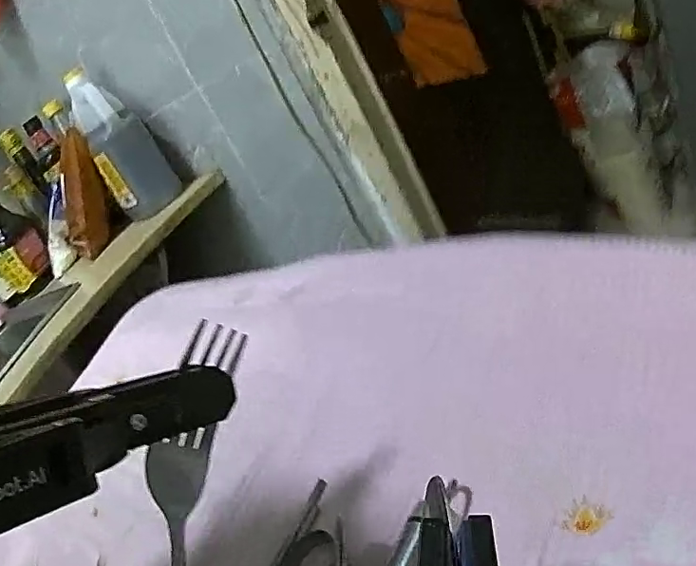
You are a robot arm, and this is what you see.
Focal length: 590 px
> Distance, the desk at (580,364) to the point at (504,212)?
approx 1.402 m
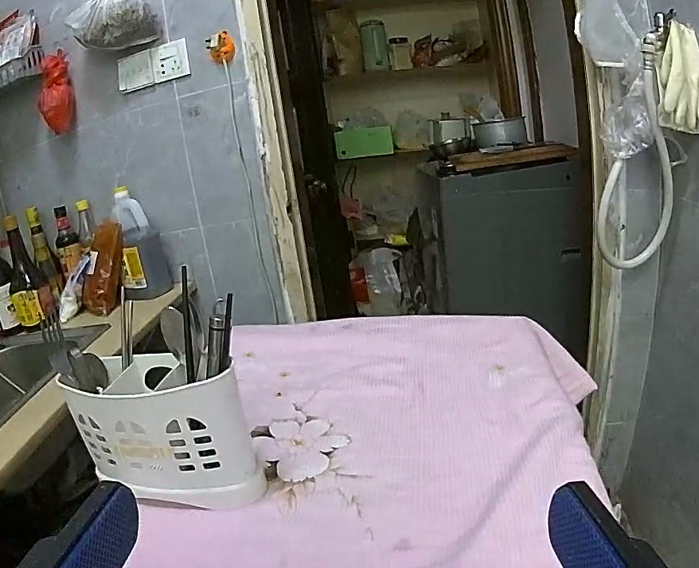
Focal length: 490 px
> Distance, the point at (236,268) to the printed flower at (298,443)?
approx 0.653 m
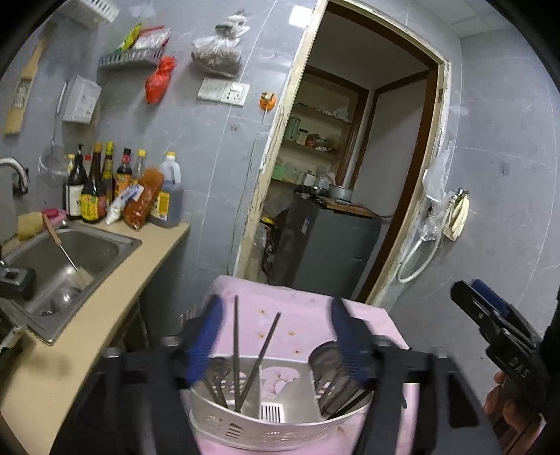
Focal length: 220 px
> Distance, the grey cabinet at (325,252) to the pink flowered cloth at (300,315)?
approx 0.850 m
